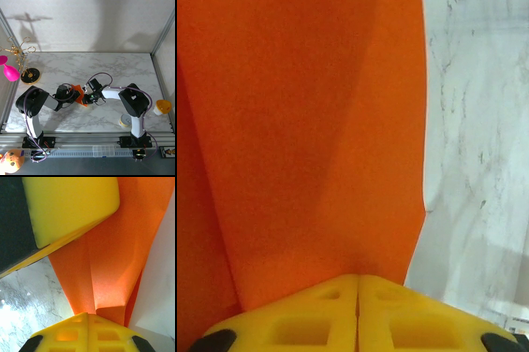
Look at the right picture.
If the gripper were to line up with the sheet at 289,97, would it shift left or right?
Left.
